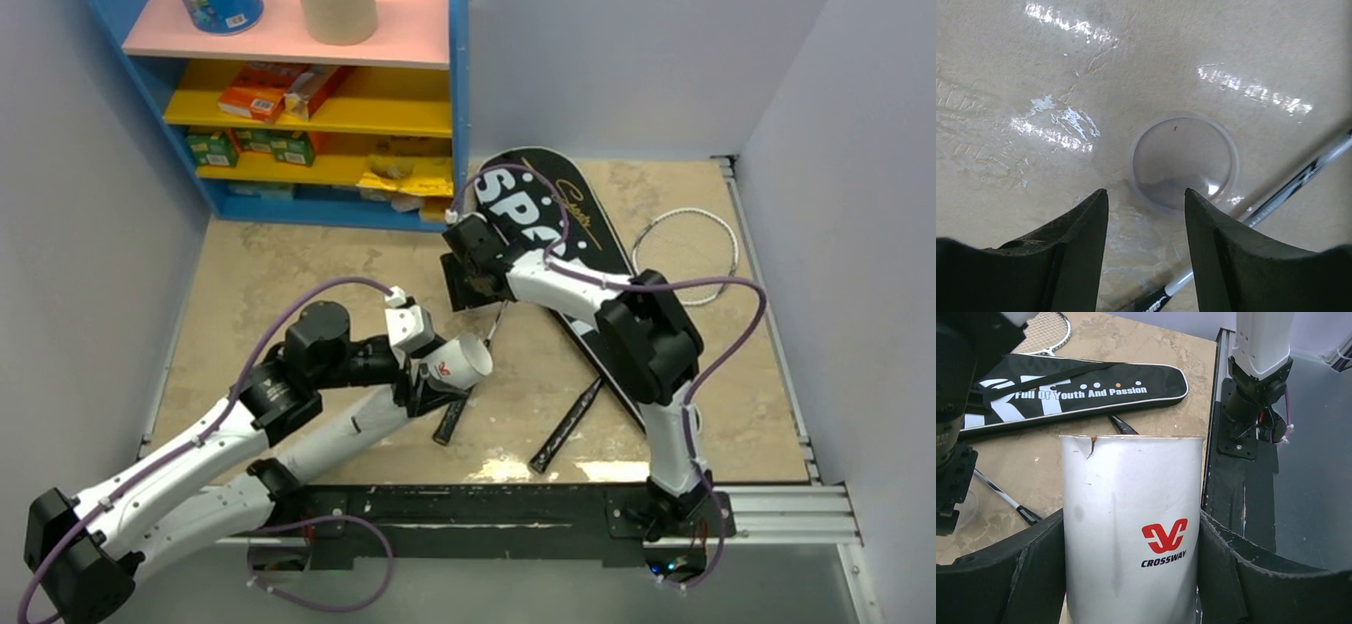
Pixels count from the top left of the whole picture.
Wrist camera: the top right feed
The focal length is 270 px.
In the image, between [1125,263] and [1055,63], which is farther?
[1125,263]

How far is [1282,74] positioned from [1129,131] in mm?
92

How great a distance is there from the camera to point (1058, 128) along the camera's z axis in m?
0.168

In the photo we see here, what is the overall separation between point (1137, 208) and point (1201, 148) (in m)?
0.057

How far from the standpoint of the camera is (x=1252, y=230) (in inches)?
3.44

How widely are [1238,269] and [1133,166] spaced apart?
0.114 meters

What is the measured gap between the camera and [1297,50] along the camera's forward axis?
142mm

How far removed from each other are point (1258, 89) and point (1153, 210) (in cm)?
9.8

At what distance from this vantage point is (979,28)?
15.5cm

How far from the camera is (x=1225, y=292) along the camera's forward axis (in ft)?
0.228

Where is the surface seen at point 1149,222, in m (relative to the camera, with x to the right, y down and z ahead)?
(0.004, 0.045, 0.180)

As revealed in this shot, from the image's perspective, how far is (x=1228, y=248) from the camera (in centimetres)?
7.1

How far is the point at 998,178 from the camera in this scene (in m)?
0.181

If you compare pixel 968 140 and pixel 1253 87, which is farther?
pixel 968 140

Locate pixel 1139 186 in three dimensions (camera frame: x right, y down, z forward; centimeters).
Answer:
(-0.3, 2.0, 17.3)

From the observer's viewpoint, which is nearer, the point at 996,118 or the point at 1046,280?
the point at 1046,280

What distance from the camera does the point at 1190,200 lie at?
130 millimetres
